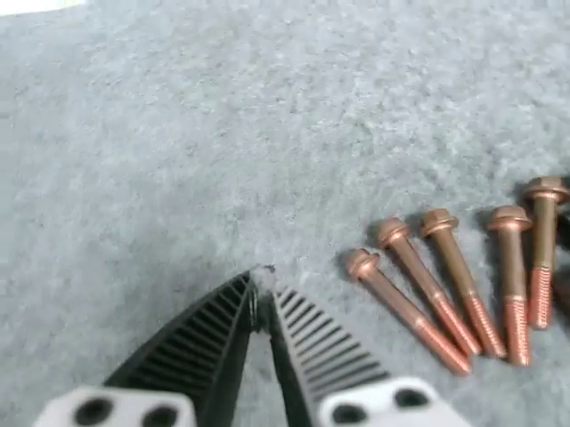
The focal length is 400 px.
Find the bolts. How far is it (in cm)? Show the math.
Pixel: (462, 284)
Endpoints: (433, 210), (488, 354)
Size in pixels = sqrt((488 - 433)**2 + (354 - 210)**2) = 154 px
Real size ~ 7.1 cm
Distance = focal length * real size / size in pixels = 400 * 7.1 / 154 = 18.4 cm
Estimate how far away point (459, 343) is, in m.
0.180
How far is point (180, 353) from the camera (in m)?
0.091
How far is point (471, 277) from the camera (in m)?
0.191
